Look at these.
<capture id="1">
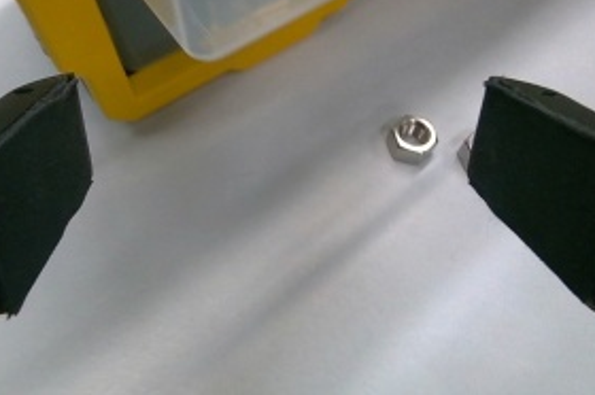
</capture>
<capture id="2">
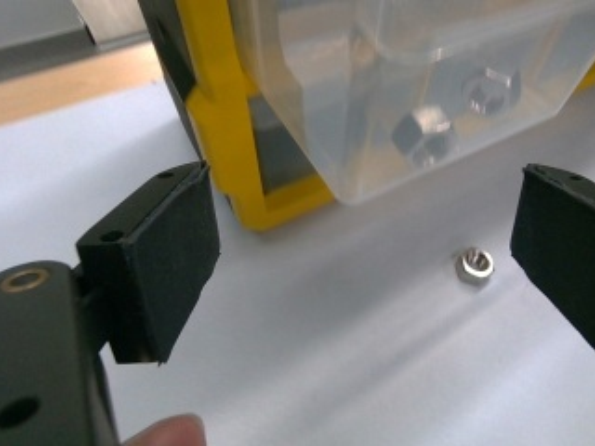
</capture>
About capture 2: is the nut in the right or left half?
Right

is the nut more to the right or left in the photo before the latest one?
Right

